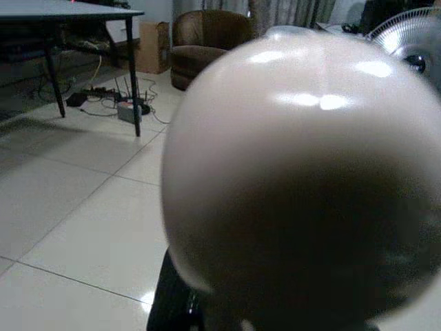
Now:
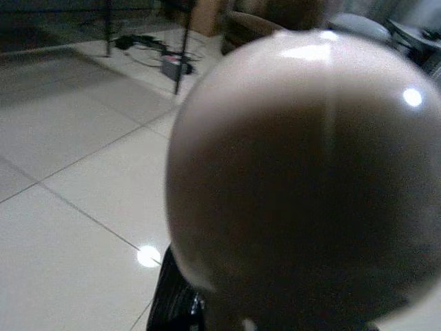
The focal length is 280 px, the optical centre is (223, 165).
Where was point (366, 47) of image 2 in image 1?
moved
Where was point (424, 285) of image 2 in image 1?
on the gripper
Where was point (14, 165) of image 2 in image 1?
out of view
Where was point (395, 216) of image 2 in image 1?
on the gripper
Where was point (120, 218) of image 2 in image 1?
[109, 273]
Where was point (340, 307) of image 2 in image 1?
on the gripper
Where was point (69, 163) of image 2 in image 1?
[45, 232]
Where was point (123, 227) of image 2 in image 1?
[115, 281]
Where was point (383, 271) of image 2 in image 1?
on the gripper
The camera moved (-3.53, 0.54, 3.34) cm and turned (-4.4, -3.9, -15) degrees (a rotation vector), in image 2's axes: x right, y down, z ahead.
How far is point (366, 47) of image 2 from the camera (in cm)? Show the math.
Same point in image 1: it moved, so can't triangulate
Estimated depth ≈ 7.9 cm
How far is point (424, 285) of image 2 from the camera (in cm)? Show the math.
Same point in image 1: it moves with the camera, so can't triangulate
Estimated depth ≈ 8.6 cm
